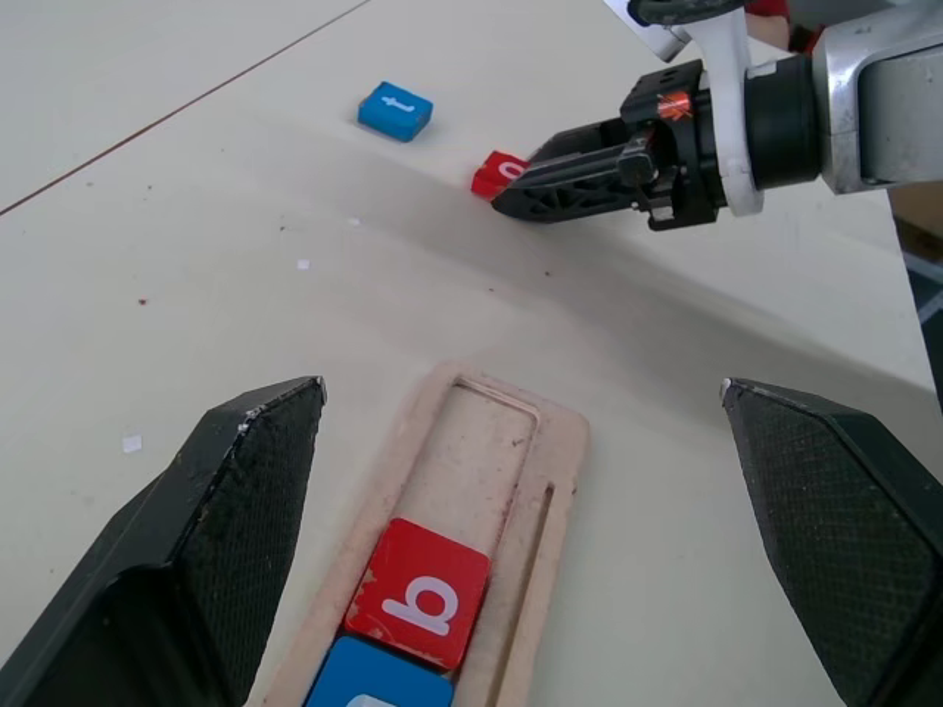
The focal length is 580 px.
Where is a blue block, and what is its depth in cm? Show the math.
Pixel: (394, 111)
Edges: (366, 99), (424, 125)
Size in pixels = sqrt((424 - 366)^2 + (125 - 99)^2) = 64 px
True size: about 3.1 cm
Distance = focal length * true size / size in pixels = 580 * 3.1 / 64 = 28.1 cm
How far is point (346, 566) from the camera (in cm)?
15.6
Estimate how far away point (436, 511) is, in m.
0.175
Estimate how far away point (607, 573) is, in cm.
17.6
